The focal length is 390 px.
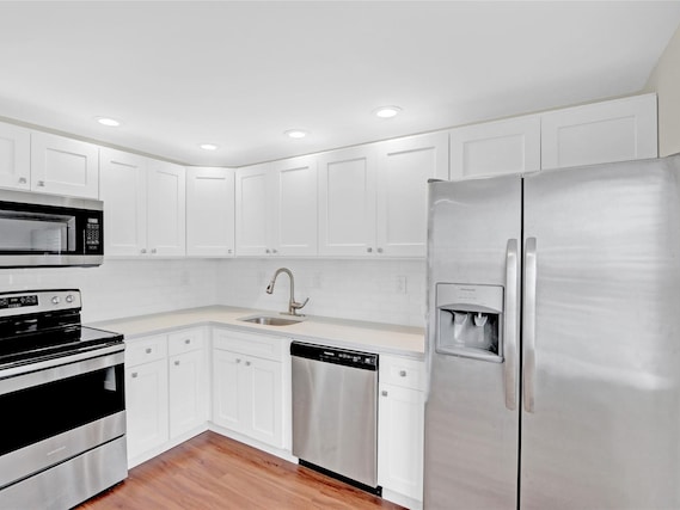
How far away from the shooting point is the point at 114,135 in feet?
8.99

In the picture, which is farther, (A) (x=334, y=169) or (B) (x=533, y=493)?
(A) (x=334, y=169)

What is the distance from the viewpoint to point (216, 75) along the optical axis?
6.18ft

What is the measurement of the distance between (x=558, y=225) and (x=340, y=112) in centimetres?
138

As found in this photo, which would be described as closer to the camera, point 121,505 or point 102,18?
point 102,18

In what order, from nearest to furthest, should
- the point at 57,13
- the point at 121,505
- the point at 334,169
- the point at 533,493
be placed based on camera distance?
the point at 57,13 → the point at 533,493 → the point at 121,505 → the point at 334,169

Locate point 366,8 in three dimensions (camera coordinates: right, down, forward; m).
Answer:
(0.09, -0.89, 1.40)

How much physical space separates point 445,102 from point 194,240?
2272mm

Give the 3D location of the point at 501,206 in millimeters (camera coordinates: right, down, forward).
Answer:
(720, -220, 1769)

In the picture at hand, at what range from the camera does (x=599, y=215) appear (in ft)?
5.14

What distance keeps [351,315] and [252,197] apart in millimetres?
1323

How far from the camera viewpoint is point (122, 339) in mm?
2415

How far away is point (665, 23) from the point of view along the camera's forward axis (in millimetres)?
1545

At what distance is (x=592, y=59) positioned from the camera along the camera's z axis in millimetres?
1804

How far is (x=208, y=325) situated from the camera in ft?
10.2

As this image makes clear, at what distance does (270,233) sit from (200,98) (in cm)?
130

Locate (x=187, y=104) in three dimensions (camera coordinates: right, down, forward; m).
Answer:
(-0.90, -0.88, 2.22)

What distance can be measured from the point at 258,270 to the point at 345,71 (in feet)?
7.52

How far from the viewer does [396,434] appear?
2.27 m

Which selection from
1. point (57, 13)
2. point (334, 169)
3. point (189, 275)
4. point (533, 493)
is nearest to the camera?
point (57, 13)

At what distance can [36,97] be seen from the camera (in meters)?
2.07

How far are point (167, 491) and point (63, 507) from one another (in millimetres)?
543

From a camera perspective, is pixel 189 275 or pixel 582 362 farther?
pixel 189 275
